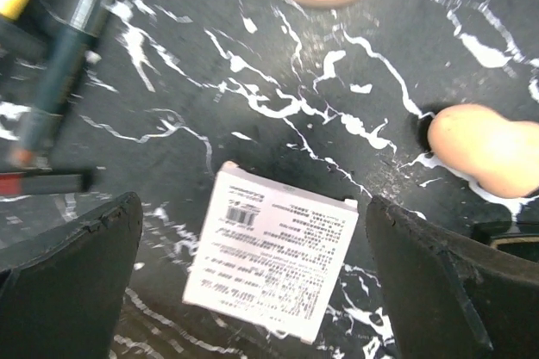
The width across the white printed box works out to 7.7 cm.
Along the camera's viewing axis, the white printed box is 19.8 cm out.
